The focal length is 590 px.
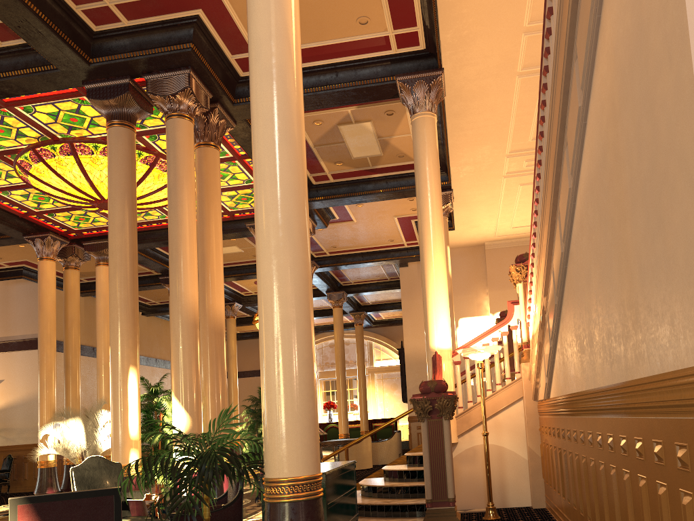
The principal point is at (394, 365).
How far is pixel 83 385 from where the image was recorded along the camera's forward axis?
18.6 meters

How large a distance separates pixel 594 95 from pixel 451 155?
330 inches

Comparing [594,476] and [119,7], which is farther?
[119,7]

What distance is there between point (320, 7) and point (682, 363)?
665cm

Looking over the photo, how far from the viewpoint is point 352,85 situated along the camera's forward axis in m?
8.26

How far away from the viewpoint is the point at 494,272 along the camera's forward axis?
17.5 m

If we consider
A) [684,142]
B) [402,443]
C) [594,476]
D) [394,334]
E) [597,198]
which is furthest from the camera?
[394,334]

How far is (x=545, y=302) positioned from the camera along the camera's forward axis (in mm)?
6011

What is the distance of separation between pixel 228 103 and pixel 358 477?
323 inches

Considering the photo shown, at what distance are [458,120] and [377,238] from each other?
20.0 feet

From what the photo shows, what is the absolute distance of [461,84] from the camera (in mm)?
9117

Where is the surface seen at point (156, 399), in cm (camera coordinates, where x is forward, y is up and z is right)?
(818, -47, -328)

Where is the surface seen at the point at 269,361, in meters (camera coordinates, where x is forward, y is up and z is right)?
(3.64, 0.03, -0.77)

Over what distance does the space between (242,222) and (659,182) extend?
491 inches

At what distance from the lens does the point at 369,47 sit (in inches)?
310

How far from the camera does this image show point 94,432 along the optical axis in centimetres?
1308

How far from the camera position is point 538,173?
5.71 meters

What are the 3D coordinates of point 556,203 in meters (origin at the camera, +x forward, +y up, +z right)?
(4.99, 1.37, 1.36)

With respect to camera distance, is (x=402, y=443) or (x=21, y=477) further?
(x=402, y=443)

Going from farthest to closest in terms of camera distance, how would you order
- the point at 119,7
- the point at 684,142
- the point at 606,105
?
1. the point at 119,7
2. the point at 606,105
3. the point at 684,142

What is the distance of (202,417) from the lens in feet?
26.8

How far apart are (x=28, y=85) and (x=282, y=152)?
20.0ft
